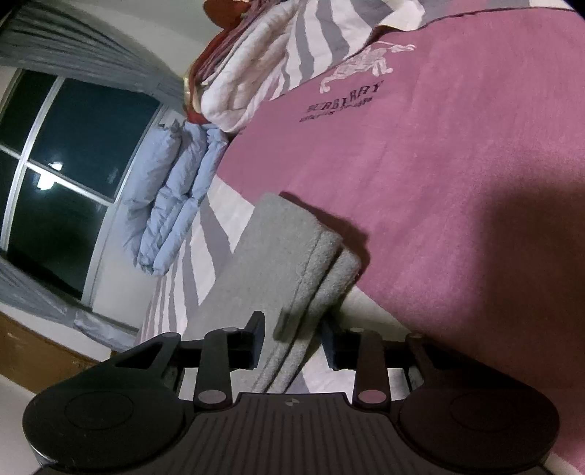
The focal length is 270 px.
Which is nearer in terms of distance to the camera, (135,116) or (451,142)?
(451,142)

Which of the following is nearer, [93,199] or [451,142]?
[451,142]

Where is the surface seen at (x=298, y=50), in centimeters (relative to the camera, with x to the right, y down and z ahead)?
(0.9, -38.7, 40.9)

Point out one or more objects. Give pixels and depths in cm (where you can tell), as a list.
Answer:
- folded light-blue quilt (175, 197): 79.6 cm
- window (63, 175)

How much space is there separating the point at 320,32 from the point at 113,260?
6.040 ft

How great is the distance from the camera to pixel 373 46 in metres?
0.249

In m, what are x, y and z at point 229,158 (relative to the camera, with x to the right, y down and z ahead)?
(-0.165, -0.248, 0.659)

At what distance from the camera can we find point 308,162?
0.259m

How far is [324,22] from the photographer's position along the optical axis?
0.307m

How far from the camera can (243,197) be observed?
1.310 feet

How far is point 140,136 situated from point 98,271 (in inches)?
38.36

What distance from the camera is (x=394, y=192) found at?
0.148 metres

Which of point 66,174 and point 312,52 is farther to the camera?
point 66,174

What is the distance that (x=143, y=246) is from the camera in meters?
0.821

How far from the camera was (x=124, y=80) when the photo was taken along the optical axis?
3.830ft

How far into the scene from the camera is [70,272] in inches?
59.59

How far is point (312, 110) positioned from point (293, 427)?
352 millimetres

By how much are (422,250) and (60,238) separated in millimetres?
2176
